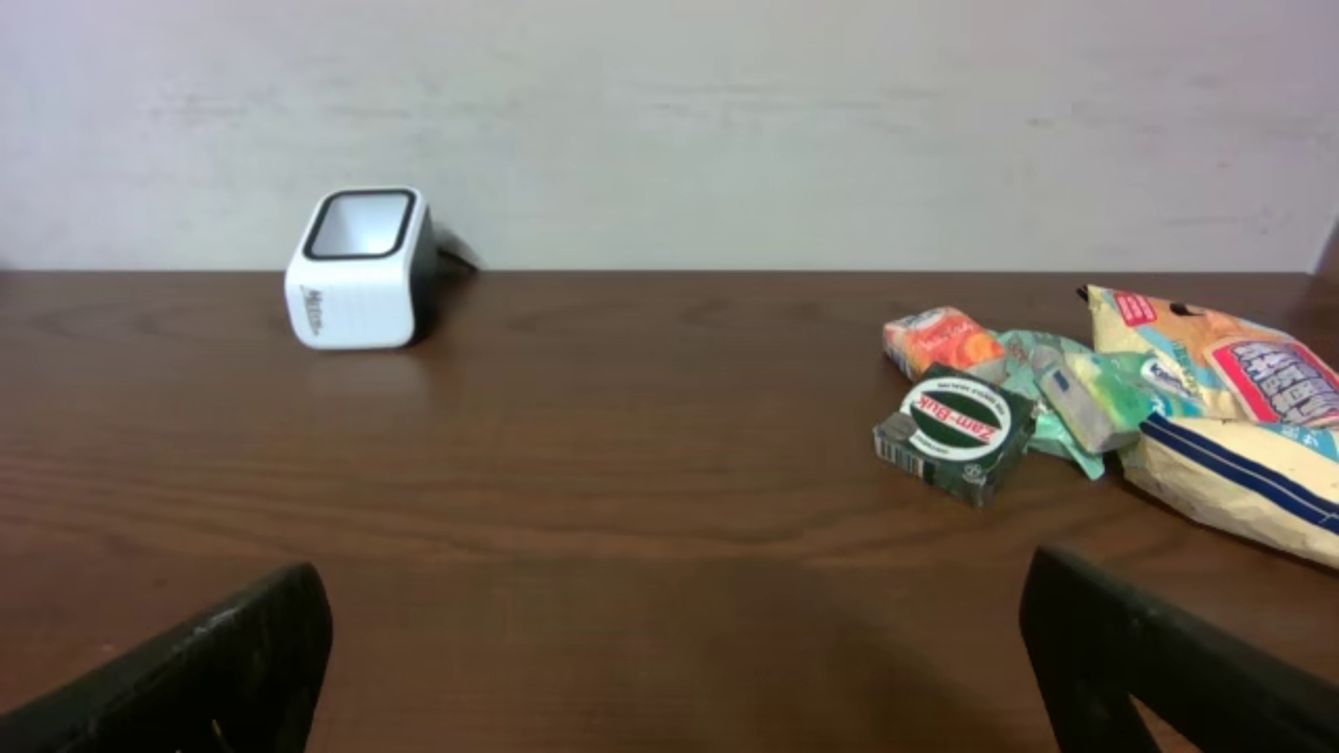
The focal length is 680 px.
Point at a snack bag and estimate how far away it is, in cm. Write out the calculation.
Location: (936, 335)
Edge pixels: (883, 341), (1000, 347)
Size in the image = √((1000 − 883)² + (347 − 341)²) = 117 px
Real size ≈ 7.4 cm
Depth = focal length × real size / size in the image = 680 × 7.4 / 117 = 43.0 cm
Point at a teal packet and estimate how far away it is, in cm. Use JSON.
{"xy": [1034, 348], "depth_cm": 42.8}
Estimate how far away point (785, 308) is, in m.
0.549
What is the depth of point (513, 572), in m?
0.318
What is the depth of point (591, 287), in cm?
59.2
